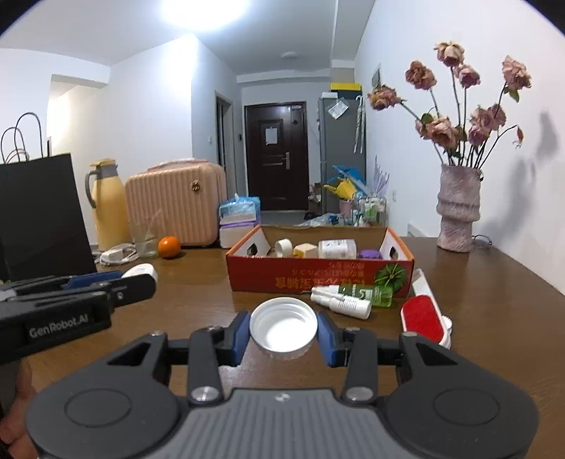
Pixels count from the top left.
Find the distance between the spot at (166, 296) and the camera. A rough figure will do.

47 centimetres

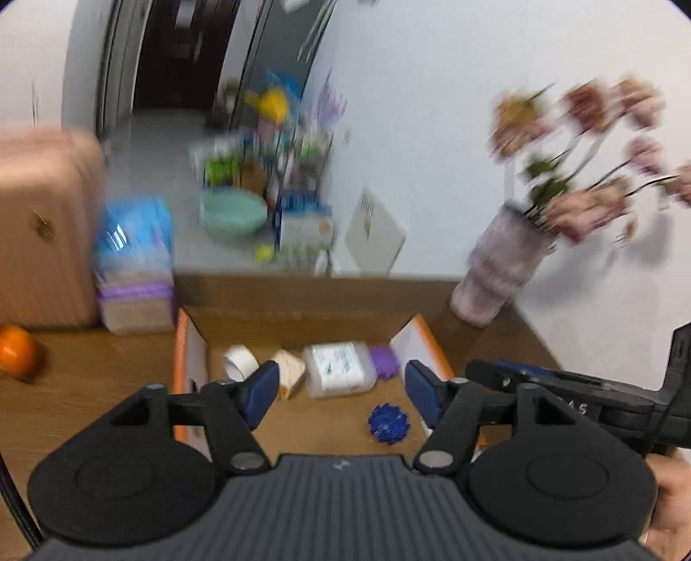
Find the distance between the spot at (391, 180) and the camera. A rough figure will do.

132 centimetres

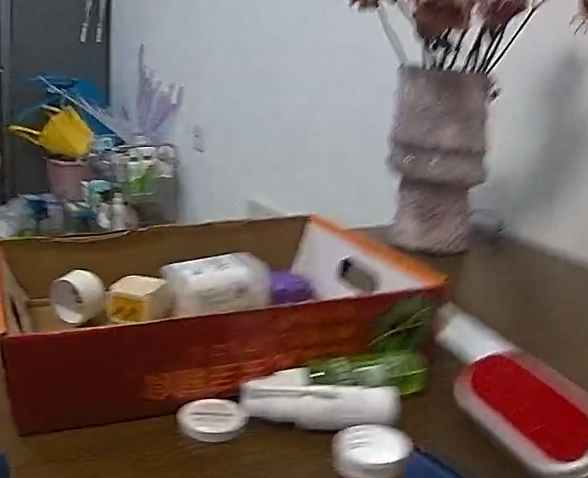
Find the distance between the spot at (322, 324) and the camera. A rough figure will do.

44 centimetres

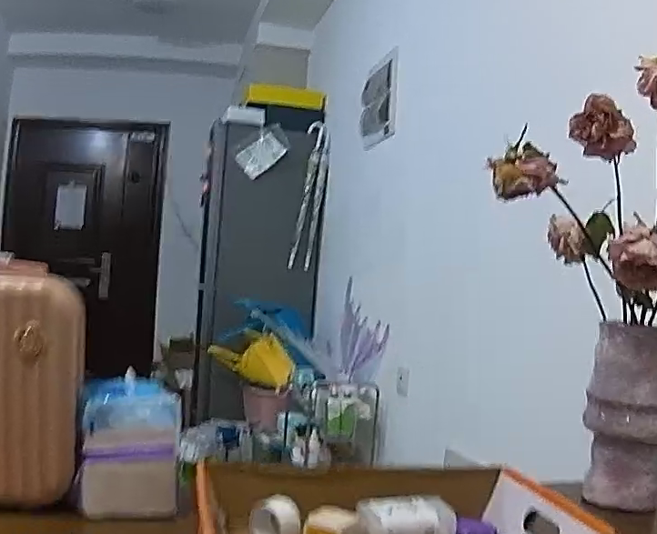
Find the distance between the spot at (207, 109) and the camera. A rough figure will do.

491 centimetres

